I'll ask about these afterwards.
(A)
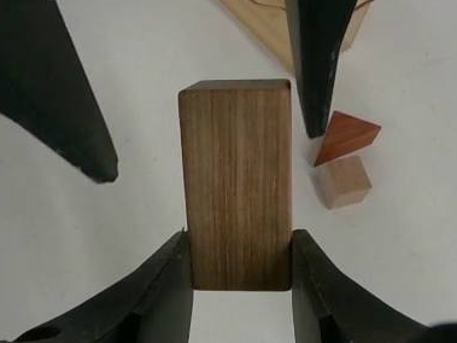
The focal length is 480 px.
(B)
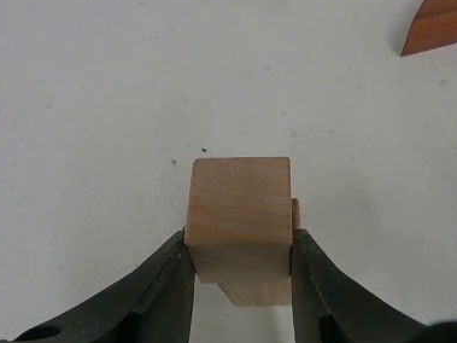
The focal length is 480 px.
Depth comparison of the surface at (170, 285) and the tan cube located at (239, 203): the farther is the tan cube located at (239, 203).
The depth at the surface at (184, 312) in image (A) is 5.0 inches.
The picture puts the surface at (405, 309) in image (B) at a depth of 8.0 inches.
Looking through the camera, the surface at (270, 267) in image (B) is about 5.6 inches away.
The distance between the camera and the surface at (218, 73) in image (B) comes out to 10.5 inches.
